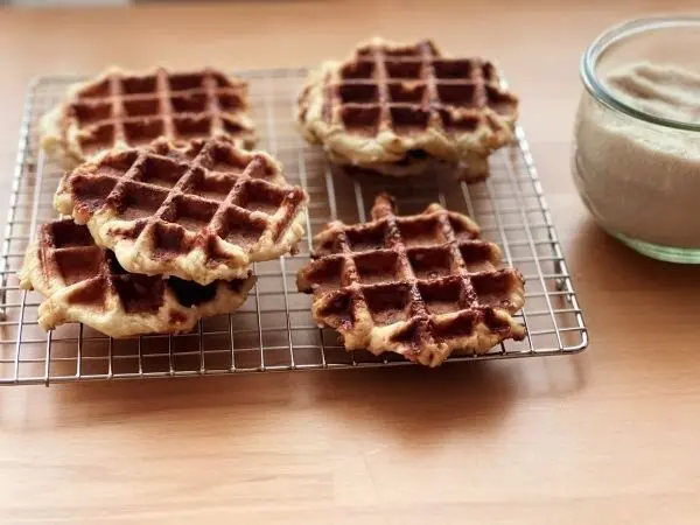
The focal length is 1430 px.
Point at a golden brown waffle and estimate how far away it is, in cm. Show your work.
Pixel: (187, 208)
Edges: (54, 198), (303, 217)
Size in the image = sqrt((303 - 54)**2 + (217 - 198)**2) = 250 px
Physical size ~ 10.5 cm
Depth = focal length * physical size / size in the image = 1430 * 10.5 / 250 = 60.1 cm
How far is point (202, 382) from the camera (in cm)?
59.4
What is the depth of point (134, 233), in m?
0.58
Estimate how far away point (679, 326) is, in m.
0.63
